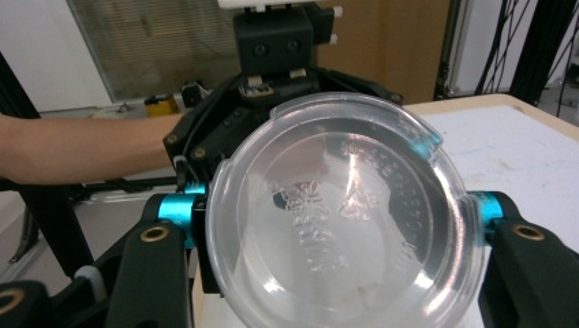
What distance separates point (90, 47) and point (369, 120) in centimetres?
252.5

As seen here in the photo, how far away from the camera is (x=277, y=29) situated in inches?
6.43

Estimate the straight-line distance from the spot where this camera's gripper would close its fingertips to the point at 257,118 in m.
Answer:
0.074

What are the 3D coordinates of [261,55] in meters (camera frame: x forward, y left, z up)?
(0.171, 0.016, 0.062)

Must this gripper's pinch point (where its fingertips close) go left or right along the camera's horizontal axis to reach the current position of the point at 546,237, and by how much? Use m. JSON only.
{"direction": "right", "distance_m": 0.046}

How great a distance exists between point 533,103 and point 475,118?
3.192ft

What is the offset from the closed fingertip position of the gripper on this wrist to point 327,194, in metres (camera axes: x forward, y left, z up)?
(-0.034, -0.001, -0.002)

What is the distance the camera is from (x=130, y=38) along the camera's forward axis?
201.9cm

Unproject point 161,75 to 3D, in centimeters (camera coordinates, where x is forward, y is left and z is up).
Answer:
(216.8, 93.4, 64.3)

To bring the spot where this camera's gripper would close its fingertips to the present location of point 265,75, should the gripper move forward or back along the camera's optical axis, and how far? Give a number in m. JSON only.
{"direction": "forward", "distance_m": 0.070}

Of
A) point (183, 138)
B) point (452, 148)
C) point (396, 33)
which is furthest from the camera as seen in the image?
point (396, 33)

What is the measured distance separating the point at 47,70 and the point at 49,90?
155 mm

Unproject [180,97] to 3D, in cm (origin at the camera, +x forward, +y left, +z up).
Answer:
(220.3, 80.5, 48.9)

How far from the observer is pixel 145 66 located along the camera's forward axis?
6.963 feet

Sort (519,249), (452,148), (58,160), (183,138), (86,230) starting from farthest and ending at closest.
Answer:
(86,230) > (452,148) > (58,160) > (183,138) > (519,249)

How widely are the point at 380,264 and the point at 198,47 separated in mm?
2264

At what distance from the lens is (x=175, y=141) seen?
154 mm

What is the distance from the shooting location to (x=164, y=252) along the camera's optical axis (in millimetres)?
61

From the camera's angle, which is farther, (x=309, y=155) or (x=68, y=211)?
(x=68, y=211)

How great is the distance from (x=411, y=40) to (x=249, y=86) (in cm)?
178.4

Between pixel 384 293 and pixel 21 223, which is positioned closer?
pixel 384 293

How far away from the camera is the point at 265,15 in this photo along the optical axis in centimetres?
16.8

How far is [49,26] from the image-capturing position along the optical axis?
1.961 m

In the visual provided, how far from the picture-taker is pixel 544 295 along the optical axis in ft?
0.166

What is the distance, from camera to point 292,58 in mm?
177

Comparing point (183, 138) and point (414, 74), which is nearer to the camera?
point (183, 138)

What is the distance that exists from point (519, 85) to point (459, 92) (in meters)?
0.746
